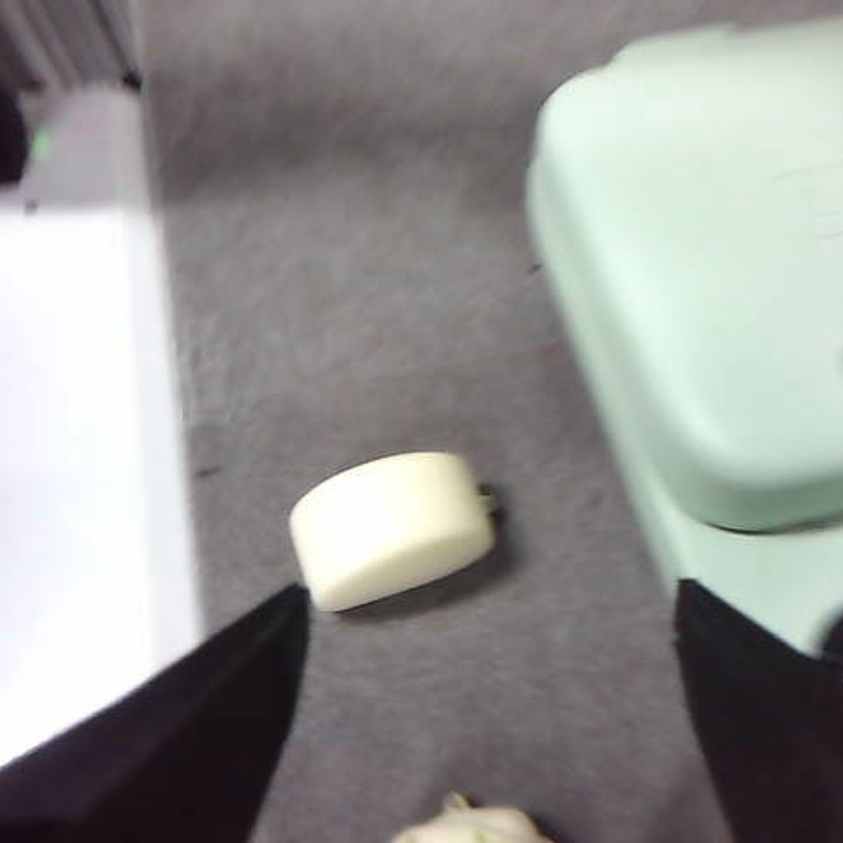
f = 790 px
Q: the smooth block bun, width
A rough figure will do. Reply in plain English.
A: roughly 4cm
Q: What's the end-to-end length of the smooth block bun? A rough figure will do. Reply in plain English.
A: I make the smooth block bun about 6cm.
Q: How far does the smooth block bun lie from the point of view of this shot? A rough figure will do. Reply in plain English.
A: Close to 24cm.
Q: Between the flat mint-green griddle located at [757, 266] and the smooth block bun located at [394, 525], what's the distance? A rough figure will do. Reply in plain English.
A: That's roughly 13cm.
Q: So how far away from us is the flat mint-green griddle in this picture? A rough figure will do. Reply in plain English.
A: 22cm from the camera.
